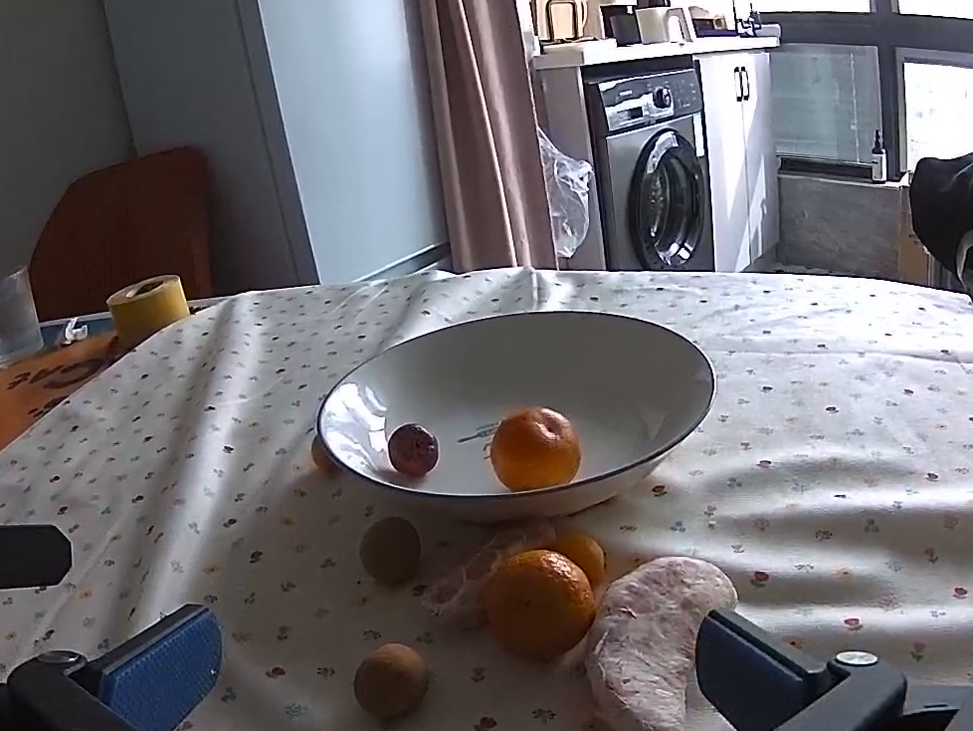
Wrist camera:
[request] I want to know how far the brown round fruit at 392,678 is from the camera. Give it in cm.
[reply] Approx. 25.2 centimetres.
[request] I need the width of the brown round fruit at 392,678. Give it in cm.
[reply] Approx. 2.6 centimetres.
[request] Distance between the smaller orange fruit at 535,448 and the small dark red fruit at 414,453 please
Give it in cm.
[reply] Approx. 7.1 centimetres.
